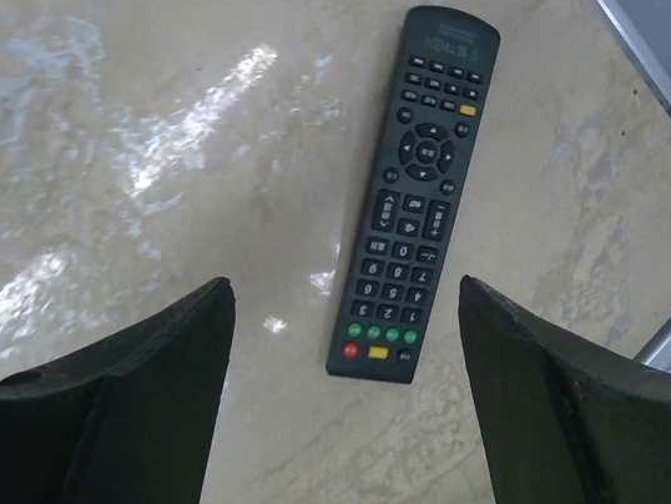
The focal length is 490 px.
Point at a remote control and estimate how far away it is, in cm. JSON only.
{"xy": [447, 48], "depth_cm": 22.7}
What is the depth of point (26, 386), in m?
0.068
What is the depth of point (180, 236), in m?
0.236
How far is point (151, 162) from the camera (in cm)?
22.9
